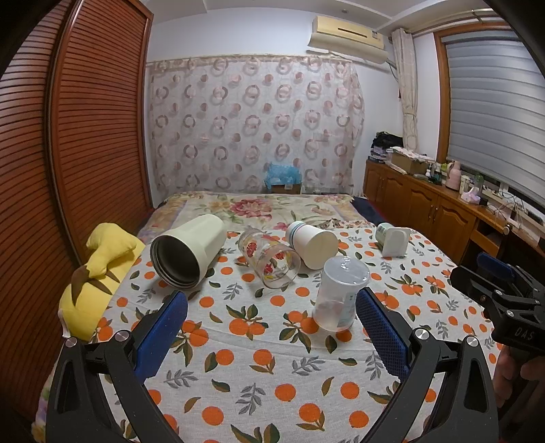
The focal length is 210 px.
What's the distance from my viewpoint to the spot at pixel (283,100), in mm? Looks like 1821 millimetres.
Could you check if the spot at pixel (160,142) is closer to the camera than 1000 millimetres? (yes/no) No
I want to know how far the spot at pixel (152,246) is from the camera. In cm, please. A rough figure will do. 27 centimetres from the camera.
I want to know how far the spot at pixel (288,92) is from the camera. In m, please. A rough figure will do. Estimated at 1.78 metres.
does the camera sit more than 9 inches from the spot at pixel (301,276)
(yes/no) Yes
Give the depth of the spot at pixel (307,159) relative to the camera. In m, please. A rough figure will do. Looks like 2.12 metres.
